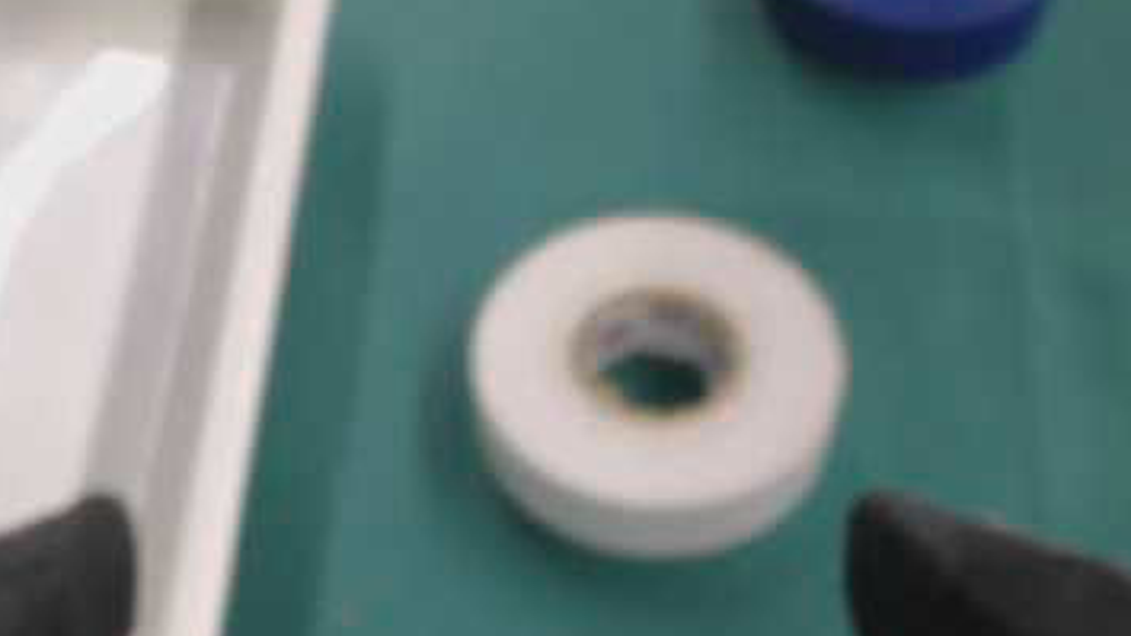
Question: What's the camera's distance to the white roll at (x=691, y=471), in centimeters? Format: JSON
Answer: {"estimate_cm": 40.2}

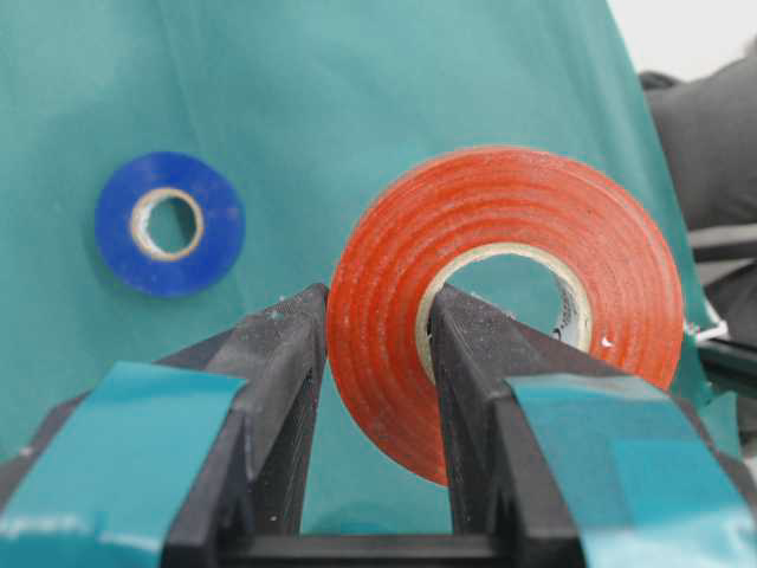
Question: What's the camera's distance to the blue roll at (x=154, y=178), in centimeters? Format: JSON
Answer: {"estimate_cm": 40.2}

